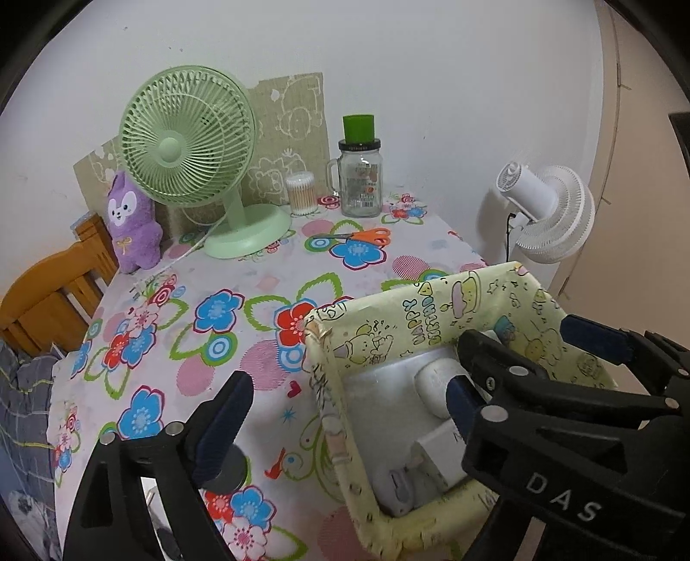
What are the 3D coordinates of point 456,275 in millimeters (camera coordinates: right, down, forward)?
(85, -20, 194)

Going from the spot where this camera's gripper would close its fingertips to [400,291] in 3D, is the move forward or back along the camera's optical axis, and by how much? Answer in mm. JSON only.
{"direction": "forward", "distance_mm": 56}

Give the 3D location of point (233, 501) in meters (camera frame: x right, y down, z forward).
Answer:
(-0.097, 0.169, 0.162)

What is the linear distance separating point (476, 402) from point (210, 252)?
46.2 centimetres

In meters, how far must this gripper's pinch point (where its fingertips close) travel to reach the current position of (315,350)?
0.03

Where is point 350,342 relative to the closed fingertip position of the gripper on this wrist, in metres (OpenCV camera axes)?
(0.002, -0.004, 0.070)

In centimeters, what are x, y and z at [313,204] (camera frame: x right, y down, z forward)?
(-6.8, -19.0, 49.1)

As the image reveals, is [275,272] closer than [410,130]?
Yes

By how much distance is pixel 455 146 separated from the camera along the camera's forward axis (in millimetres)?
537

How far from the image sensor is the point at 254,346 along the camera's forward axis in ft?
0.92

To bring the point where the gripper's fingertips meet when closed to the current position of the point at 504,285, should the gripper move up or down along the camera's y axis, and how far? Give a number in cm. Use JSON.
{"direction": "up", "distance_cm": 5.0}

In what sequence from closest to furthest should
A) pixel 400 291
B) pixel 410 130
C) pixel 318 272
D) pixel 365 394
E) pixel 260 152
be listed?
pixel 400 291 → pixel 365 394 → pixel 318 272 → pixel 260 152 → pixel 410 130

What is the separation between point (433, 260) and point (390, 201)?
21.1cm

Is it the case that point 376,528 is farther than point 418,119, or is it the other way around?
point 418,119

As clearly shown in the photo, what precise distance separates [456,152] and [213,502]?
0.78m

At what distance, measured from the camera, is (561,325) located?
0.13 metres

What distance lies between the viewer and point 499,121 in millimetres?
497

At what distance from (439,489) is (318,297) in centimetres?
25.0

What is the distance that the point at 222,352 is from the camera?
0.908 ft

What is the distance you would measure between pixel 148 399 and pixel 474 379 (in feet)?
1.06

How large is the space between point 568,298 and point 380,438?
1.27 meters

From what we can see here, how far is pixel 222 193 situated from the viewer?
0.33 m

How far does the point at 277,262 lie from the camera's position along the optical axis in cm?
39.0

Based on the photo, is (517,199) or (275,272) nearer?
(275,272)

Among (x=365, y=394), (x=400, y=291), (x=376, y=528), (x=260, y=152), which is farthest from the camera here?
(x=260, y=152)

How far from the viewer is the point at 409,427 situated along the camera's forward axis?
20.1cm

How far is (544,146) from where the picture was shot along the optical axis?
55.9 cm
